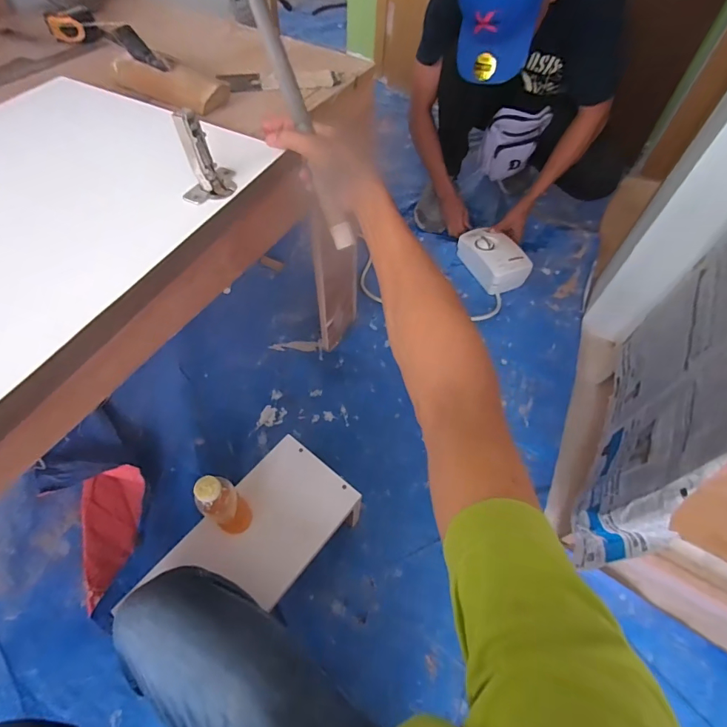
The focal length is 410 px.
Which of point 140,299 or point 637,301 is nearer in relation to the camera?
point 140,299

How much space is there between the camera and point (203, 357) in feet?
3.45

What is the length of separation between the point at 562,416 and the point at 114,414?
105.9cm

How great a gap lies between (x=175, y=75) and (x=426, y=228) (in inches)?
37.63

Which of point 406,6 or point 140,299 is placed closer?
point 140,299

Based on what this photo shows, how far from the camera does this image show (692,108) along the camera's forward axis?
1366 mm

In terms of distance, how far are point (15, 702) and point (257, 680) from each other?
19.93 inches

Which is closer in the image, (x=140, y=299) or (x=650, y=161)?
(x=140, y=299)

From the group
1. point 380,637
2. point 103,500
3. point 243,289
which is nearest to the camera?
point 380,637

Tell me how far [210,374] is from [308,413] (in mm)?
274

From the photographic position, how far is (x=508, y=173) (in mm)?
1303

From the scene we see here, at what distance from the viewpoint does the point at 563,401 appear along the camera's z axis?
102.5 centimetres

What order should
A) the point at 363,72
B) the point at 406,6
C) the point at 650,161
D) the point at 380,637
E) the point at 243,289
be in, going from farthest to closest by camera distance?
the point at 406,6
the point at 650,161
the point at 243,289
the point at 380,637
the point at 363,72

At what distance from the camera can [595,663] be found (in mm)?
175

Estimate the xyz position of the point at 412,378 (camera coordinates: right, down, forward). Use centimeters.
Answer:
(4.2, 1.3, 35.1)

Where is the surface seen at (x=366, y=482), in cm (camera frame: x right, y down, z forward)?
(0.7, 26.3, 91.5)

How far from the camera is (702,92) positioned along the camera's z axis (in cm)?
134.0

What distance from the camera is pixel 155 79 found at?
0.54 metres

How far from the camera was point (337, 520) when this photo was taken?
69.8 centimetres

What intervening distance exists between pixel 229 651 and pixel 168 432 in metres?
0.57

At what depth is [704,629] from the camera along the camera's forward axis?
0.79m

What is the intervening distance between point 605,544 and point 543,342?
55.9 centimetres

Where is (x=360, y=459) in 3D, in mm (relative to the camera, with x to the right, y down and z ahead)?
(-6, 219, 942)
